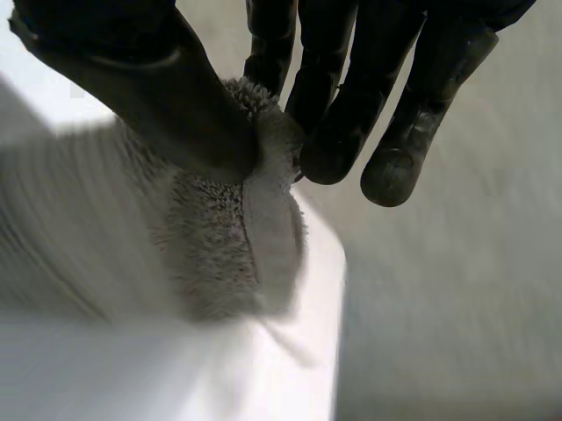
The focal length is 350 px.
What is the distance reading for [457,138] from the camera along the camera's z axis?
0.54 meters

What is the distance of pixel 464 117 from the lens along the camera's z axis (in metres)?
0.53

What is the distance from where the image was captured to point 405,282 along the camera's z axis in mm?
640

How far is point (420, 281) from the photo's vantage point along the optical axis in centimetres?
63.0

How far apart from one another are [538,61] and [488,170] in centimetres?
16.2

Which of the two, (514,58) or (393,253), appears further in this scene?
(393,253)

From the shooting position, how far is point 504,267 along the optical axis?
1.903 feet

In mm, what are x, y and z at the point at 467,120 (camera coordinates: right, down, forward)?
(292, -134, 529)

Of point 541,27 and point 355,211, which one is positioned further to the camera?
point 355,211

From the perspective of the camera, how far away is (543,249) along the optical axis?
554 mm

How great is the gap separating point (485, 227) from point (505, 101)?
0.20 metres

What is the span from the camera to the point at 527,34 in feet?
1.56

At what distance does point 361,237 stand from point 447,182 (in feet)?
0.57

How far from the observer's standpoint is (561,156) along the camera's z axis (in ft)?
1.67

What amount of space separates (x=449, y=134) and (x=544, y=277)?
0.29 meters

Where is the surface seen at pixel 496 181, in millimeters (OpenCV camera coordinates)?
(346, -42, 543)

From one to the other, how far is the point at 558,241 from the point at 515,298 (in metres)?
0.12

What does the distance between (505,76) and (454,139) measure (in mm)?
107

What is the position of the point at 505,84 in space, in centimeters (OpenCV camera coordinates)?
(33.2, -18.0, 50.0)

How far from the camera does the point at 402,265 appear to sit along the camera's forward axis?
2.068 feet

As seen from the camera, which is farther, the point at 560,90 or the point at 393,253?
the point at 393,253
